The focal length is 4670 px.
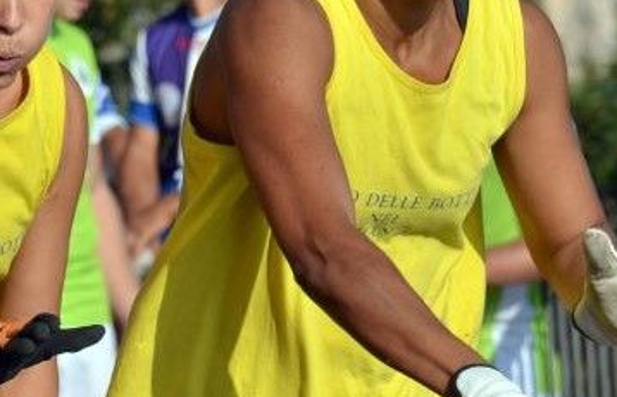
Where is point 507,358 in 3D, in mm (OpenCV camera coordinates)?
(544, 436, 12773)

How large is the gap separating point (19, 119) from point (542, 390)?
19.0 feet

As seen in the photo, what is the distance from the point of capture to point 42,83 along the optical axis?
734 cm

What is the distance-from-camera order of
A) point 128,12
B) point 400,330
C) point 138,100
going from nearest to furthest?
1. point 400,330
2. point 138,100
3. point 128,12

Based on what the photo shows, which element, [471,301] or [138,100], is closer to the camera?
[471,301]

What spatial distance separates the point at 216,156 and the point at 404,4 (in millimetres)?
392

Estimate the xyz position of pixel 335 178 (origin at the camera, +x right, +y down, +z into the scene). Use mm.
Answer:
(39, -29, 6747)

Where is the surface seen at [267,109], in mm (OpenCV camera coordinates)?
(-59, -129, 6811)

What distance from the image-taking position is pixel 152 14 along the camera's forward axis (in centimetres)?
2437

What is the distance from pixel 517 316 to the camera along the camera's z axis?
1282 cm

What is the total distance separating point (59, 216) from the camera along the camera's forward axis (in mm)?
7426

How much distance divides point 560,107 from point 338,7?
671mm

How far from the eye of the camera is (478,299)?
759 centimetres

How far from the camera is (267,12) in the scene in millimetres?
6905

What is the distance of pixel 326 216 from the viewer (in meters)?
6.68

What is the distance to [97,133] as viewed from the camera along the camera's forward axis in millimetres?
13879

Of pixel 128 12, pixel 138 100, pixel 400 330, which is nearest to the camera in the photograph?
pixel 400 330

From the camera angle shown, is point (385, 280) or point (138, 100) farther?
point (138, 100)

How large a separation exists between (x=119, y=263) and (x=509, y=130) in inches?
228

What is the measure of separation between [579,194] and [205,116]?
2.19ft

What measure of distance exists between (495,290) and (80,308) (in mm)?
1243

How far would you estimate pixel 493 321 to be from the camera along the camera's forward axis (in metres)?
12.5

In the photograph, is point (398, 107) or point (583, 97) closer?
point (398, 107)
